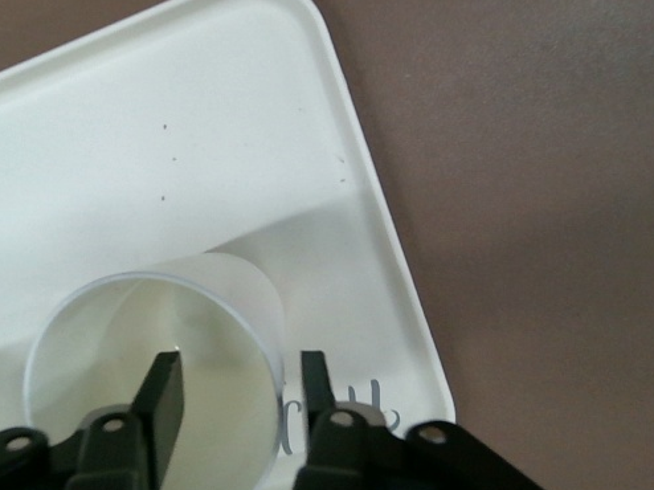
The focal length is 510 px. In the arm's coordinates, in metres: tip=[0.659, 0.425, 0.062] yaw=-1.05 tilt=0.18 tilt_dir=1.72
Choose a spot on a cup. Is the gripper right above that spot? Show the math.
Cup: at (221, 446)
Where the gripper would land: (271, 319)
Offset right in the picture ≈ -0.008 m
Offset up in the picture ≈ -0.026 m
Picture right, in the arm's axes = (cos(yaw), sin(yaw)) = (cos(-1.05), sin(-1.05)) = (0.498, -0.867)
Picture up, in the arm's axes = (-sin(yaw), cos(yaw)) = (0.867, 0.498)
Move = offset right * picture right + offset up * picture up = -0.008 * (0.498, -0.867) + (-0.026) * (0.867, 0.498) = (-0.027, -0.006) m
Goal = tip + move = (0.659, 0.425) + (-0.027, -0.006) = (0.632, 0.419) m
Distance to move = sqrt((-0.027)^2 + (-0.006)^2) = 0.028 m
Lined up (within 0.02 m)? 0.028 >= 0.02, so no
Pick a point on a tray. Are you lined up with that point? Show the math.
Tray: at (192, 129)
Where the gripper would land: (271, 319)
Offset right in the picture ≈ -0.034 m
Offset up in the picture ≈ 0.084 m
Picture right, in the arm's axes = (cos(yaw), sin(yaw)) = (cos(-1.05), sin(-1.05)) = (0.498, -0.867)
Picture up, in the arm's axes = (-sin(yaw), cos(yaw)) = (0.867, 0.498)
Move = offset right * picture right + offset up * picture up = -0.034 * (0.498, -0.867) + 0.084 * (0.867, 0.498) = (0.056, 0.071) m
Goal = tip + move = (0.659, 0.425) + (0.056, 0.071) = (0.715, 0.496) m
Distance to move = sqrt(0.056^2 + 0.071^2) = 0.090 m
Lined up (within 0.02 m)? 0.090 >= 0.02, so no
